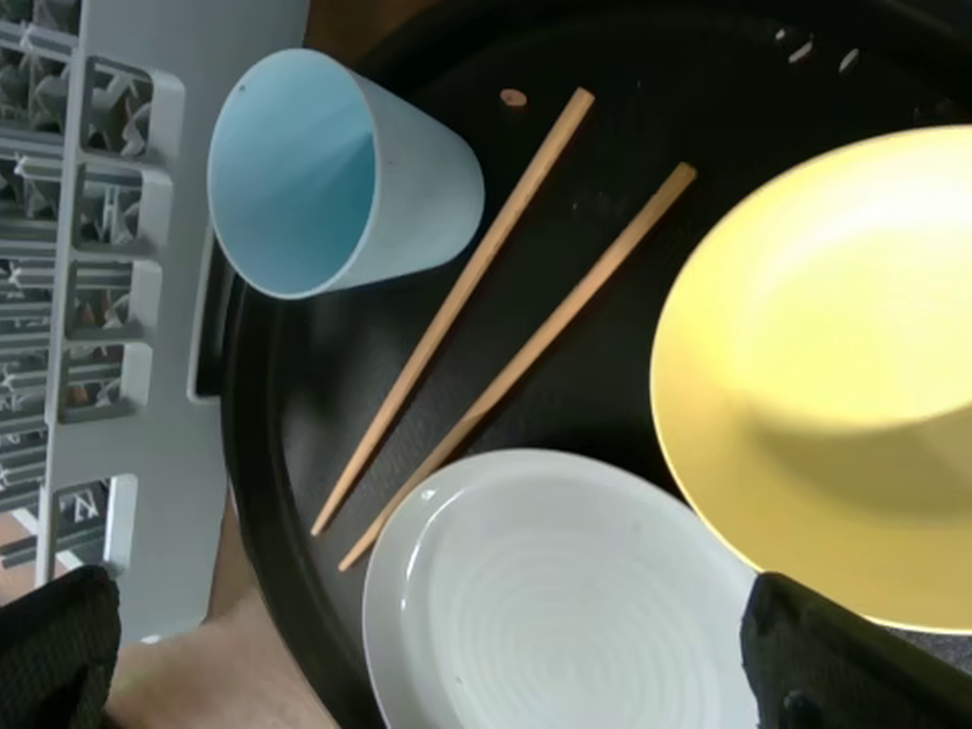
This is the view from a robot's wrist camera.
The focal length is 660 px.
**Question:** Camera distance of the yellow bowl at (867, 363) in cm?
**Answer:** Depth: 19.8 cm.

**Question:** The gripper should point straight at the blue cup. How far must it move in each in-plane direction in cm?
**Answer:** It needs 3.4 cm to the left and 2.9 cm up.

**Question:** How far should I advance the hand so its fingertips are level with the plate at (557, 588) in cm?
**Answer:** 13.3 cm forward.

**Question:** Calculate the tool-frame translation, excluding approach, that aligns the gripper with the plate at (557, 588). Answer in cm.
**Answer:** Aligning the claw with the plate at (557, 588) in the end effector's frame takes 5.2 cm to the right and 12.2 cm down.

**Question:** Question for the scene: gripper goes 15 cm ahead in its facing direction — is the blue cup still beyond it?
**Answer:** yes

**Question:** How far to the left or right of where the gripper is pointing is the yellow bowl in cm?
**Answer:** About 13.3 cm to the right, I think.

